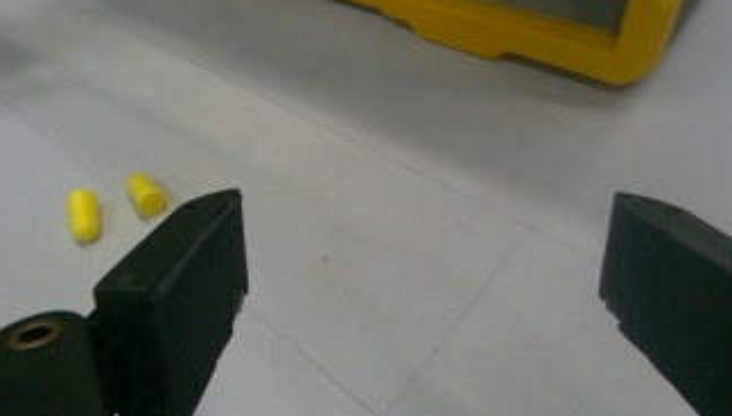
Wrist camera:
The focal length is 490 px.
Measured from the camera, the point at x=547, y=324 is 170 mm away.
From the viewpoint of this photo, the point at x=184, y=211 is 89 mm away.
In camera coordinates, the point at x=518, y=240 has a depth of 193 mm.
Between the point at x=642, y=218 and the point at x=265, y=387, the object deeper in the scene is the point at x=265, y=387.
